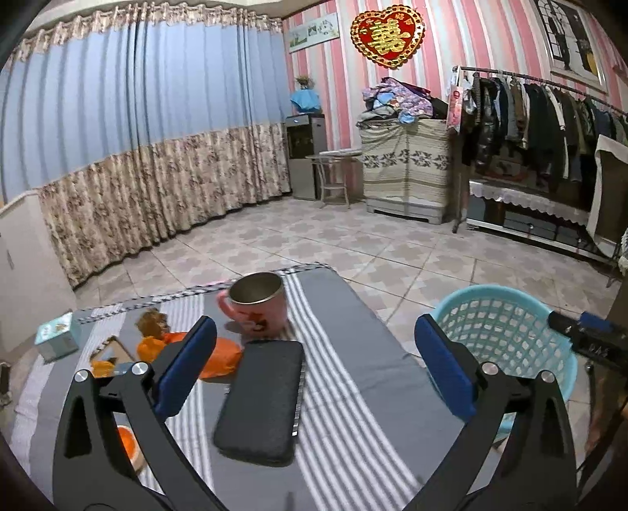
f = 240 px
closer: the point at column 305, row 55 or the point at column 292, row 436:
The point at column 292, row 436.
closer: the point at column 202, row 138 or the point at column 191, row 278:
The point at column 191, row 278.
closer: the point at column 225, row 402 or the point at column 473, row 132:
The point at column 225, row 402.
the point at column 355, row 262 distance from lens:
1.44 metres.
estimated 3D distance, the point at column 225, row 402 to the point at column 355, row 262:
1.28 metres.
